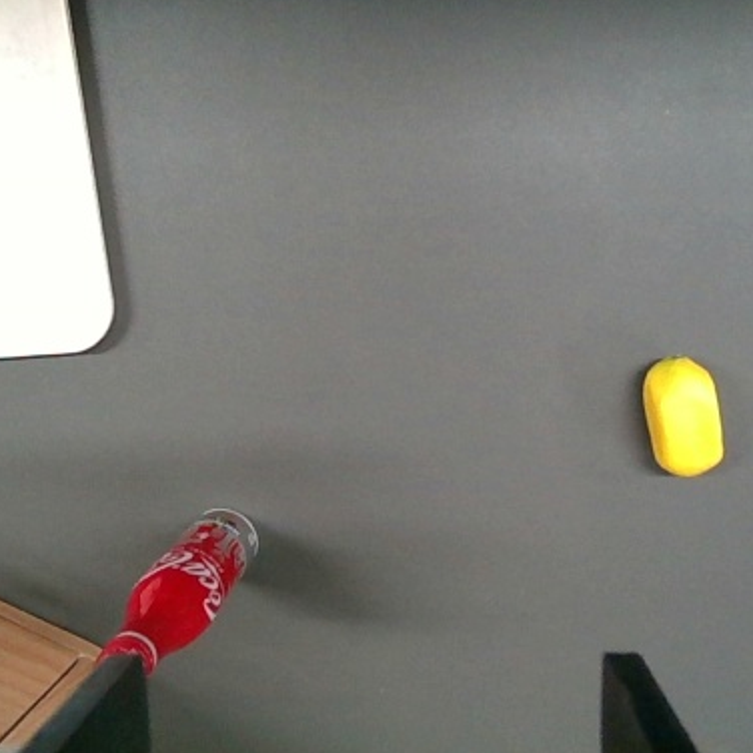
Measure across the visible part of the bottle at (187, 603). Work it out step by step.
Actual span ≈ 5.0 cm
Edge pixels: (151, 570), (210, 624)
Apparent span = sqrt((210 - 151)^2 + (624 - 570)^2) = 80 px
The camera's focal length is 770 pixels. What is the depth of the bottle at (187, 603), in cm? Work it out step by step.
Depth = focal length * actual span / apparent span = 770 * 5.0 / 80 = 48.1 cm
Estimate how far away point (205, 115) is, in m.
0.523
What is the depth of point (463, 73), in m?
0.509
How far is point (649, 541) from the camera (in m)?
0.570
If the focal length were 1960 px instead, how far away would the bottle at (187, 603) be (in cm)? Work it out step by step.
Depth = focal length * actual span / apparent span = 1960 * 5.0 / 80 = 122.5 cm
